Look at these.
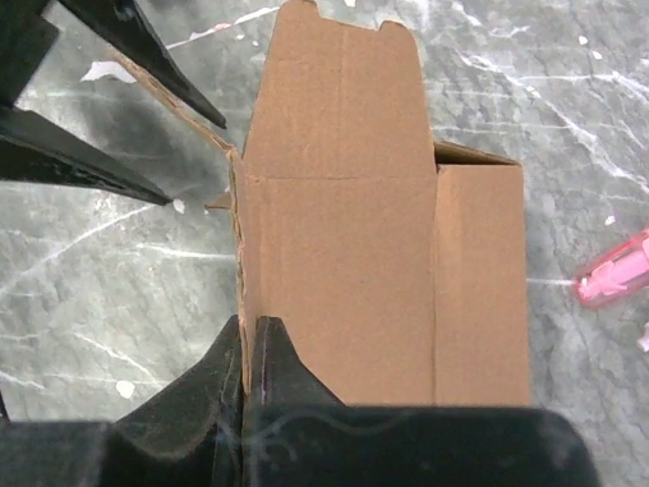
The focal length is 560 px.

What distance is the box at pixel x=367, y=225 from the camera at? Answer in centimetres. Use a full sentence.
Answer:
Seen from the camera, the box at pixel x=367, y=225 lies at a depth of 17.2cm.
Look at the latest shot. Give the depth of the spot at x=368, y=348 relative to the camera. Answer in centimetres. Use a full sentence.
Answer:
The picture puts the spot at x=368, y=348 at a depth of 17.1cm.
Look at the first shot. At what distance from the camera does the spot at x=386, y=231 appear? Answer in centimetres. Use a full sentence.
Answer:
The range from the camera to the spot at x=386, y=231 is 17.5cm.
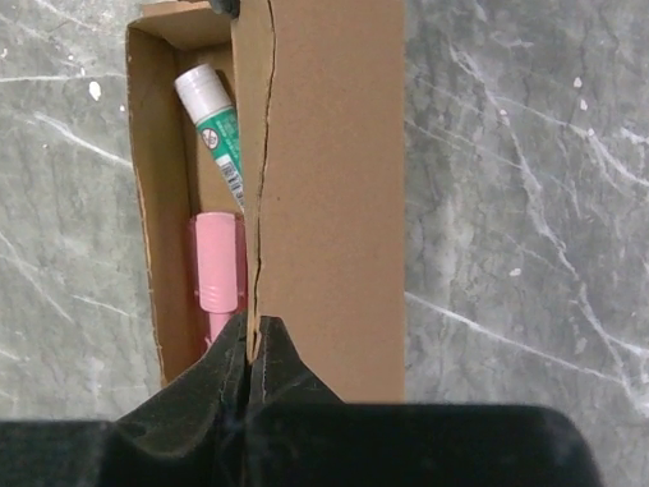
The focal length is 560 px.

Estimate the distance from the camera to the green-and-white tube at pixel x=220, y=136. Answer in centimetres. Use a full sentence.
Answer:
Along the camera's viewing axis, the green-and-white tube at pixel x=220, y=136 is 24.9cm out.
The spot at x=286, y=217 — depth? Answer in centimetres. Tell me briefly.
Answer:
The spot at x=286, y=217 is at a depth of 16.5cm.
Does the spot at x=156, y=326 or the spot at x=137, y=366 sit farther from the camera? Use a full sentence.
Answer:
Between the spot at x=156, y=326 and the spot at x=137, y=366, the greater distance from the camera belongs to the spot at x=137, y=366.
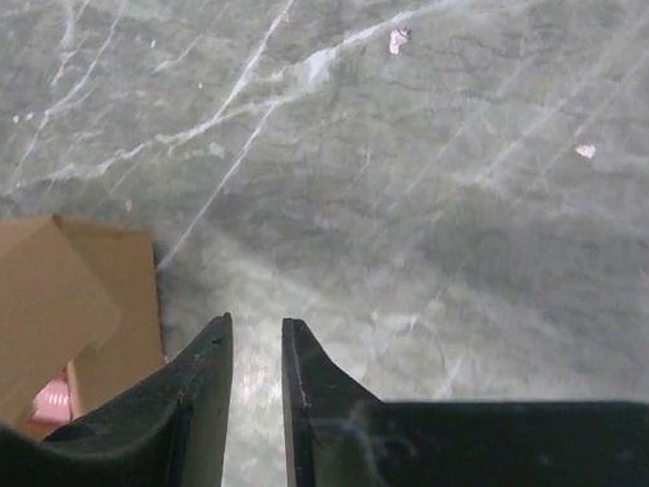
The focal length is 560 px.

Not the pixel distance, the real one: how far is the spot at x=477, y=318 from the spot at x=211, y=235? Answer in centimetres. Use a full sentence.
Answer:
The estimated distance from the spot at x=211, y=235 to the spot at x=477, y=318 is 11.5cm.
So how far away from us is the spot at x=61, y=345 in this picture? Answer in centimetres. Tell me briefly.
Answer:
The spot at x=61, y=345 is at a depth of 18.3cm.
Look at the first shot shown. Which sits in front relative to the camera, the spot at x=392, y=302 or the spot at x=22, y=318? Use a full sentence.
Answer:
Between the spot at x=22, y=318 and the spot at x=392, y=302, the nearer to the camera turns out to be the spot at x=392, y=302.
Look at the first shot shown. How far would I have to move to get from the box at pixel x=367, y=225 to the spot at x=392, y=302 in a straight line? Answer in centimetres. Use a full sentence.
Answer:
The box at pixel x=367, y=225 and the spot at x=392, y=302 are 2.6cm apart.
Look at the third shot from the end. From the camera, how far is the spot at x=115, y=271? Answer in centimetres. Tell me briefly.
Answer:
The spot at x=115, y=271 is at a depth of 30.0cm.
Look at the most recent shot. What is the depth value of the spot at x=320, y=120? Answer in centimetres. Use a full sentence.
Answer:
Relative to the camera, the spot at x=320, y=120 sits at a depth of 22.1cm.
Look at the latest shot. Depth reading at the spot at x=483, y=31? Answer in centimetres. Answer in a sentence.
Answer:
The distance between the camera and the spot at x=483, y=31 comes out to 19.8cm.
